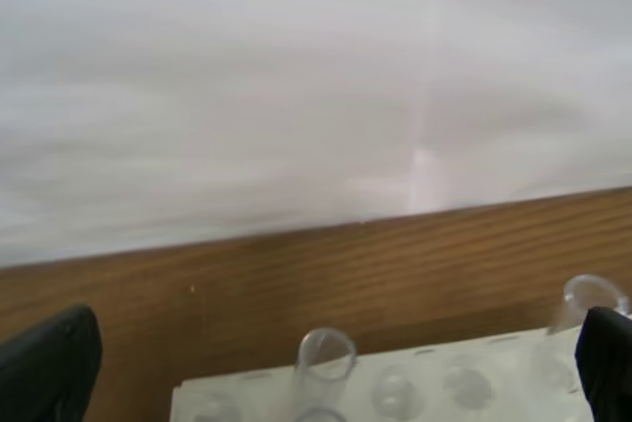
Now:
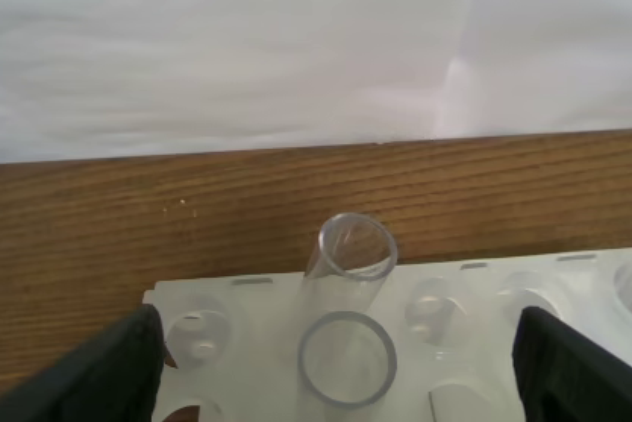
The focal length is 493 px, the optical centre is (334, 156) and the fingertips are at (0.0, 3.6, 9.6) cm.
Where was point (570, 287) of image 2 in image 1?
[500, 365]
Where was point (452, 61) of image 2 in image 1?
[417, 152]
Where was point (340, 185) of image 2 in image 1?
[328, 265]
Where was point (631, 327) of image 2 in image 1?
[548, 393]
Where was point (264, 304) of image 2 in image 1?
[266, 393]
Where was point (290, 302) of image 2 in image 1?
[285, 391]
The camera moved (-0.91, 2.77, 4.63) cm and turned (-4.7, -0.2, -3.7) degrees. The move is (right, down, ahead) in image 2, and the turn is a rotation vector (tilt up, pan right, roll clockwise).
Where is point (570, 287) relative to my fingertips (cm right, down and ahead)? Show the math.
Match in image 1: (500, 365)
Lens distortion: small
Without the rotation = (500, 365) rotated by (4.7, 0.2, 3.7) degrees = (485, 329)
Parallax in x = 485 - 570 = -85 px
Pixels from centre = 485 - 334 = 151 px
Depth = (focal length * move right - pixels from centre * move ahead) / parallax = (493 * (-0.91) - 151 * 4.63) / (-85) = (-448.63 - 699.13) / (-85) = -1147.76 / (-85) = 13.5 cm
Right of the camera = (x - centre x) * depth / focal length = (570 - 334) * 13.5 / 493 = 6.5 cm
Down from the camera = (y - centre y) * depth / focal length = (287 - 156) * 13.5 / 493 = 3.6 cm
Offset = (right, down, depth) - fingertips = (6.5, 3.6, 13.5) - (0.0, 3.6, 9.6) = (6.5, 0.0, 3.9) cm
Is that point where the fingertips would close? no
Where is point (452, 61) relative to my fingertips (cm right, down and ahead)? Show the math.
Match in image 1: (417, 152)
Lens distortion: small
Without the rotation = (417, 152) rotated by (4.7, 0.2, 3.7) degrees = (420, 117)
Parallax in y = 117 - 61 = 56 px
Pixels from centre = 117 - 156 = -39 px
Depth = (focal length * move down - pixels from centre * move ahead) / parallax = (493 * 2.77 - (-39) * 4.63) / 56 = (1365.61 - (-180.57)) / 56 = 1546.18 / 56 = 27.6 cm
Right of the camera = (x - centre x) * depth / focal length = (452 - 334) * 27.6 / 493 = 6.6 cm
Down from the camera = (y - centre y) * depth / focal length = (61 - 156) * 27.6 / 493 = -5.3 cm
Offset = (right, down, depth) - fingertips = (6.6, -5.3, 27.6) - (0.0, 3.6, 9.6) = (6.6, -8.9, 18.0) cm
Is that point where the fingertips would close? no
